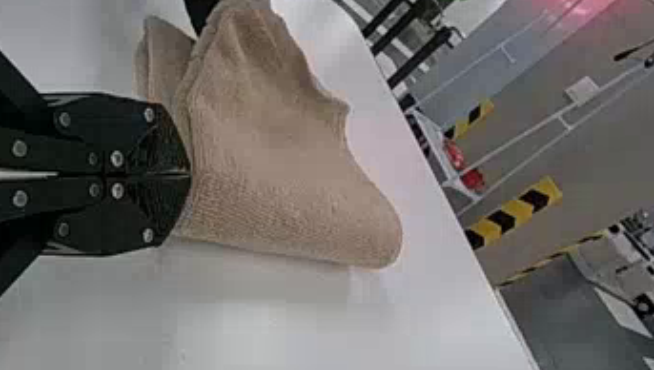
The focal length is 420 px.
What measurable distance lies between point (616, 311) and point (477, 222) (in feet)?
16.568

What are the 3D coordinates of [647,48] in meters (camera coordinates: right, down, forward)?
(1.450, -0.618, 1.833)

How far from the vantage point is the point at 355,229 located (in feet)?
1.061

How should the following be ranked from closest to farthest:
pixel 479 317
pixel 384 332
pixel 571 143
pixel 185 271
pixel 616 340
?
pixel 185 271 → pixel 384 332 → pixel 479 317 → pixel 571 143 → pixel 616 340

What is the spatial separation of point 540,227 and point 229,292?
2.320 m

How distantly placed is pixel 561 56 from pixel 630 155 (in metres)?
0.618

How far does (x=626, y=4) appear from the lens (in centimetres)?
195.2

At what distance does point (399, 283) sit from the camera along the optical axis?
1.262 feet

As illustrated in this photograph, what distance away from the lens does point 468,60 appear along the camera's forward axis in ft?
8.531

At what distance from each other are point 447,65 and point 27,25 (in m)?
2.725

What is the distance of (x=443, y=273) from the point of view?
1.499ft

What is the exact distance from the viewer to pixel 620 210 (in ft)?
7.474

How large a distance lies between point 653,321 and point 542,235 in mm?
7311

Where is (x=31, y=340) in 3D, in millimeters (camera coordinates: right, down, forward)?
(-122, 64, 171)

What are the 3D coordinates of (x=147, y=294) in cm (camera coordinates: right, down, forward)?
(-9.3, 5.7, 21.7)

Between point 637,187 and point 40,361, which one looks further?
point 637,187

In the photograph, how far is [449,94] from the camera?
2578mm

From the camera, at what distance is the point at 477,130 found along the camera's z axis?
7.792 ft

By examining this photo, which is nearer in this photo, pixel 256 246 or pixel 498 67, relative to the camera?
pixel 256 246

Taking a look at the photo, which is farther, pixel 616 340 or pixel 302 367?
pixel 616 340

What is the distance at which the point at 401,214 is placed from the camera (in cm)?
47.5

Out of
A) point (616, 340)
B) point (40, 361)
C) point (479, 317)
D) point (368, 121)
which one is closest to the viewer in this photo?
point (40, 361)

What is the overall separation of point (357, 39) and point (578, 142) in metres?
1.589
